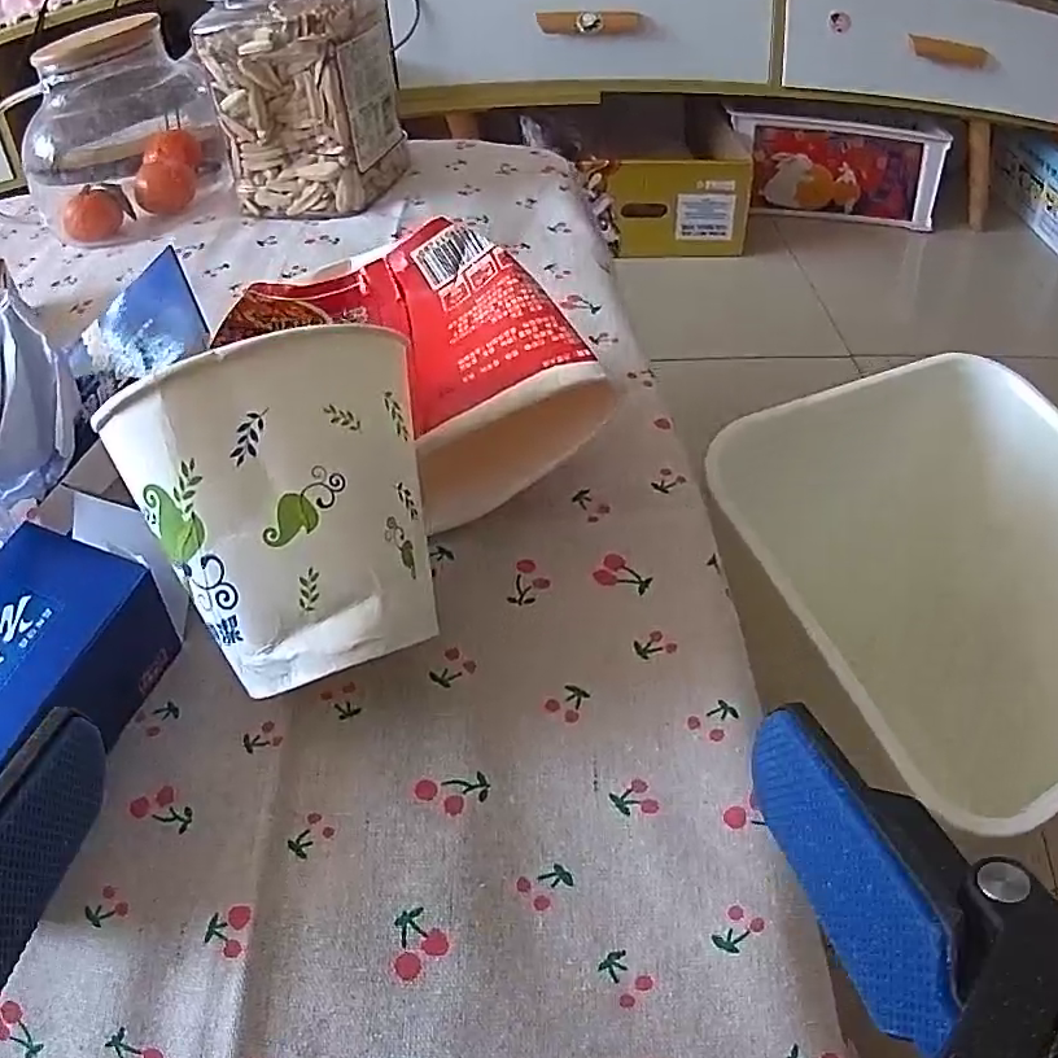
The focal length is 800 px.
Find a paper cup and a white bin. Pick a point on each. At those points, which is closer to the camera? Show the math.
Paper cup: at (271, 464), depth ≈ 18.4 cm
White bin: at (1005, 611), depth ≈ 40.2 cm
Compare the depths: 18.4 < 40.2
Closer to the camera: paper cup
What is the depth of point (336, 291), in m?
0.280
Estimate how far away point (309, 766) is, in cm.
20.5
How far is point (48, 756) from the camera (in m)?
0.092
